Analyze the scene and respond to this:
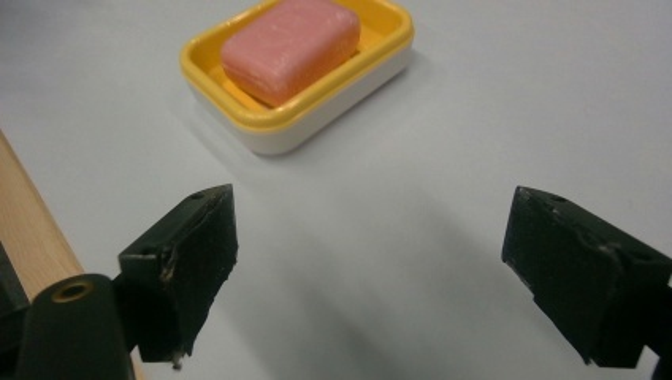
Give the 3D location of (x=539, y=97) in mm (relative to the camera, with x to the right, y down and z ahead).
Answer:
(132, -60, 222)

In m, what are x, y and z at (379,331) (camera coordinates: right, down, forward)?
(0.019, 0.063, 0.152)

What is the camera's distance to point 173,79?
244 mm

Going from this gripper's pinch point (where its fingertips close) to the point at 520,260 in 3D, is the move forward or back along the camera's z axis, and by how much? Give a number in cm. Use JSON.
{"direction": "back", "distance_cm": 2.5}

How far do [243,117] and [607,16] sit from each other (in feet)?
0.94

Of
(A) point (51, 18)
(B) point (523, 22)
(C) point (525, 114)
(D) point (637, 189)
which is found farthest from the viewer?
(A) point (51, 18)

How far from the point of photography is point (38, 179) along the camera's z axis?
20.3 centimetres

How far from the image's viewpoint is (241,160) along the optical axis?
0.20 meters

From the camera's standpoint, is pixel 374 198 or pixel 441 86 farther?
pixel 441 86

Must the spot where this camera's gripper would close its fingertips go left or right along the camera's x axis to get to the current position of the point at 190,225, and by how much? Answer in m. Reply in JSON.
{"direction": "left", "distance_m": 0.040}

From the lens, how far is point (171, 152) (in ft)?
0.69

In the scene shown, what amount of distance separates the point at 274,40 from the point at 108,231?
5.46 inches

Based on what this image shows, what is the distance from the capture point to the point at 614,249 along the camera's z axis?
2.50 inches

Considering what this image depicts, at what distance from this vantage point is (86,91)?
0.792ft

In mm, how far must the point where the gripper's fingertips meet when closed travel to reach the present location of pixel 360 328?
68

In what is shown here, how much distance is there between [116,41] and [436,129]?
0.836ft

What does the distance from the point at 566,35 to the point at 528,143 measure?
0.379ft

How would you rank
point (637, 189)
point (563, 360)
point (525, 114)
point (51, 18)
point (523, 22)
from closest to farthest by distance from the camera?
point (563, 360), point (637, 189), point (525, 114), point (523, 22), point (51, 18)

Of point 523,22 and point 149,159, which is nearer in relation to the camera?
point 149,159

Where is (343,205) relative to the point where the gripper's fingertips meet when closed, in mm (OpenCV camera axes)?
(-5, 2, 73)

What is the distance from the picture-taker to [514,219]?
89 mm

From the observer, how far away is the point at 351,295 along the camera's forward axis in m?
0.16

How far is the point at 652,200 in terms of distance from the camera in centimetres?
18.1

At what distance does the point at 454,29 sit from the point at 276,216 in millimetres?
199

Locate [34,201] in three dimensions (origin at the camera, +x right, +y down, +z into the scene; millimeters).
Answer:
(-171, 7, 194)

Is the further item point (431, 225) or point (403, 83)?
point (403, 83)

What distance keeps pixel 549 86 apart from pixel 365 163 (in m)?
0.14
